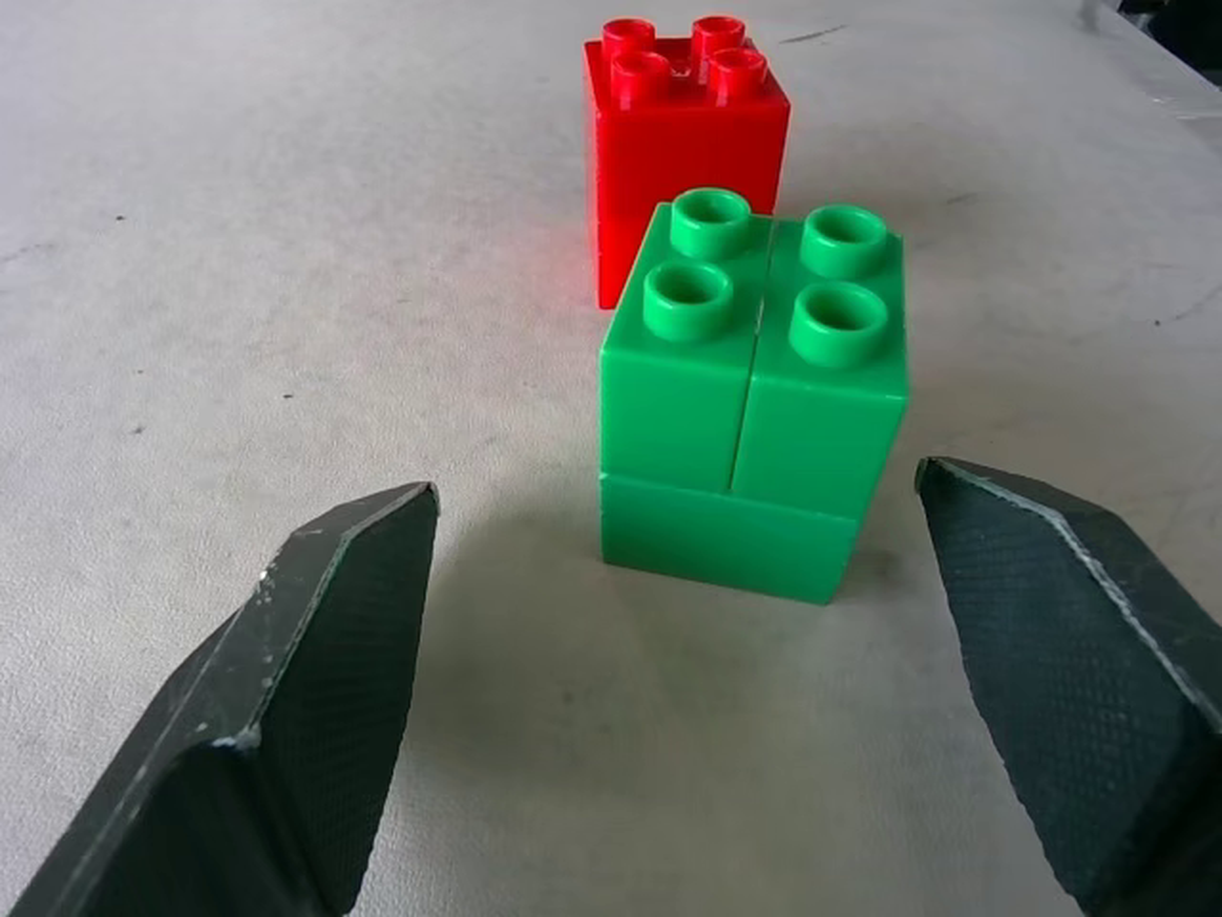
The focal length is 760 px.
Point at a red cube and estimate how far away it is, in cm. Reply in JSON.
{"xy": [690, 113], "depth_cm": 12.2}
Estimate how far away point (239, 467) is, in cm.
11.6
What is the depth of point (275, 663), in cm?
6.0
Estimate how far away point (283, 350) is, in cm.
13.5
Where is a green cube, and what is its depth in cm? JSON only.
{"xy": [829, 373], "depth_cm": 7.8}
